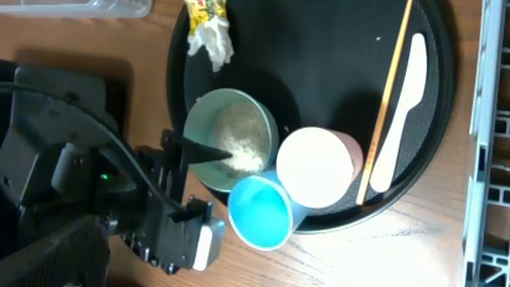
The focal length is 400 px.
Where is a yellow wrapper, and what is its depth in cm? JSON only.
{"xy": [209, 6], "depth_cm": 50.7}
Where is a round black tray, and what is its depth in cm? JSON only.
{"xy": [317, 9], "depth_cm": 47.8}
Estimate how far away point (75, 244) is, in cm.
8.1
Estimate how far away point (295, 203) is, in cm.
39.9
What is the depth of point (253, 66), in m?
0.508
